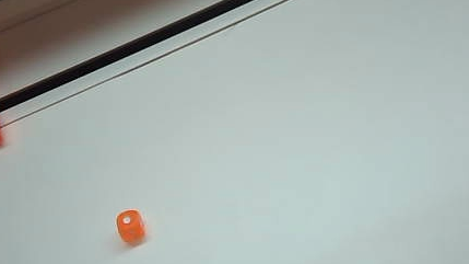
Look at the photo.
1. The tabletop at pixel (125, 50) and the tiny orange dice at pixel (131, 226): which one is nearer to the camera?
tiny orange dice
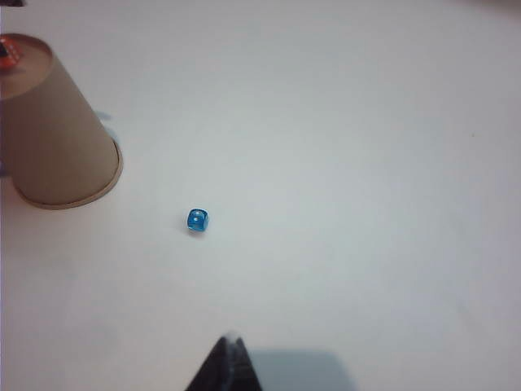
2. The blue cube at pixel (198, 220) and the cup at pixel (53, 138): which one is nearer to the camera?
cup
